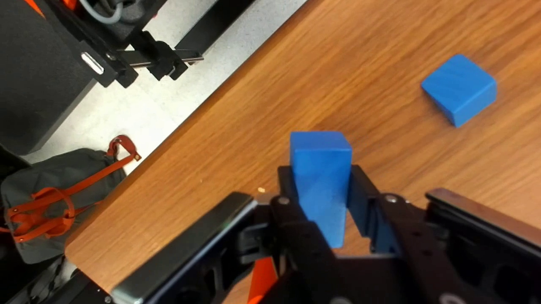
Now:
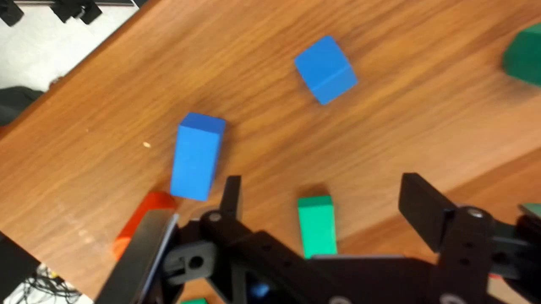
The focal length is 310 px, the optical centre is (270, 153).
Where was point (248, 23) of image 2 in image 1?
[370, 52]
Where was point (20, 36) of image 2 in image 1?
[83, 103]
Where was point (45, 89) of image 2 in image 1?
[106, 148]
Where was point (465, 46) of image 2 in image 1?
out of view
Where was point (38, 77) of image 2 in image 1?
[98, 137]
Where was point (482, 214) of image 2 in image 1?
on the gripper
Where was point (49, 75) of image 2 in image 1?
[109, 135]
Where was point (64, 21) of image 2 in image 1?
[159, 79]
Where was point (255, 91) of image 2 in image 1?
[377, 121]
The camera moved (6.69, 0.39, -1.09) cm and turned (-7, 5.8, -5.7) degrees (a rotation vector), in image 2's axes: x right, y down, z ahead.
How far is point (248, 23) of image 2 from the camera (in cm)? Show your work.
Same point in image 1: (370, 52)
Lens distortion: small
Corrected for the turn = (370, 52) rotated by (7, -5.8, 5.7) degrees = (352, 21)
Parallax in x = 352 - 248 = 104 px
Pixels from centre = 352 - 270 = 82 px
Depth = (focal length × move right - pixels from centre × move ahead) / parallax = (310 × 6.69 - 82 × (-1.09)) / 104 = (2073.9 - (-89.38)) / 104 = 2163.28 / 104 = 20.8 cm
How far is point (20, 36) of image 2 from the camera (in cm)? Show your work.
Same point in image 1: (83, 103)
Lens distortion: small
Corrected for the turn = (83, 103) rotated by (7, -5.8, 5.7) degrees = (39, 36)
Parallax in x = 39 - 20 = 19 px
Pixels from centre = 39 - 270 = -231 px
Depth = (focal length × move right - pixels from centre × move ahead) / parallax = (310 × 6.69 - (-231) × (-1.09)) / 19 = (2073.9 - 251.79) / 19 = 1822.11 / 19 = 95.9 cm
